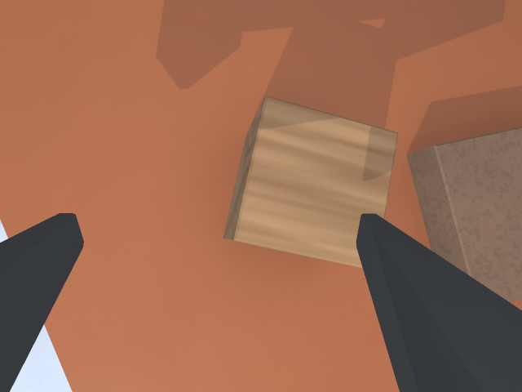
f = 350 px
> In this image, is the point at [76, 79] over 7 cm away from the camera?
Yes
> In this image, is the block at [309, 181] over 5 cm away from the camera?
Yes
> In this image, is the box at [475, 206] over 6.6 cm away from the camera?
Yes
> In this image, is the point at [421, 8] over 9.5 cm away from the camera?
Yes
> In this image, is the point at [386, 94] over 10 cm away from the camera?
Yes
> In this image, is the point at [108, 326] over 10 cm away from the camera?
Yes
